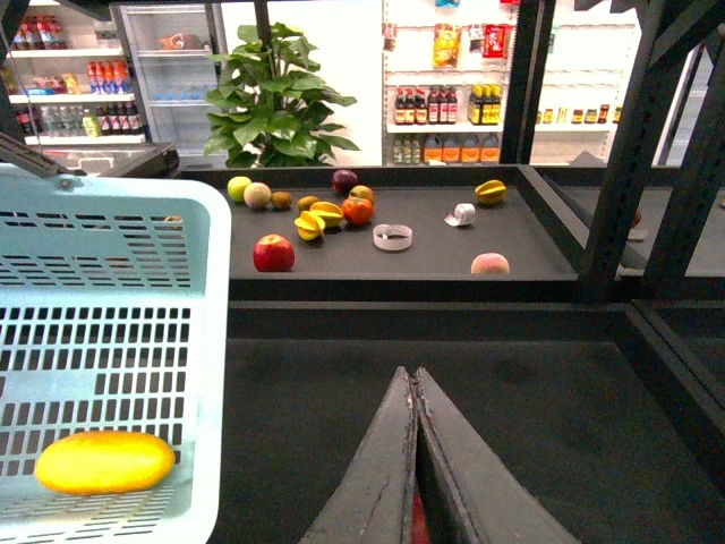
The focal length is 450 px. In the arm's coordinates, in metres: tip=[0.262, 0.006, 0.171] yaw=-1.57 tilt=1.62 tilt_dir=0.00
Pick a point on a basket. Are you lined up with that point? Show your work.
Basket: at (113, 203)
Spot straight below the gripper: below the image
Offset right in the image: about -0.217 m
Offset up in the image: about 0.281 m
Image right, in the arm's axes = (cos(yaw), sin(yaw)) = (cos(-1.57), sin(-1.57)) = (0.001, -1.000)
Image up, in the arm's axes = (-sin(yaw), cos(yaw)) = (1.000, 0.001)
Move = offset right * image right + offset up * image up = -0.217 * (0.001, -1.000) + 0.281 * (1.000, 0.001) = (0.281, 0.217) m
Goal = tip + move = (0.262, 0.006) + (0.281, 0.217) = (0.543, 0.223) m
Distance to move = sqrt(0.281^2 + 0.217^2) = 0.355 m
Lined up (within 0.02 m)? 0.355 >= 0.02, so no
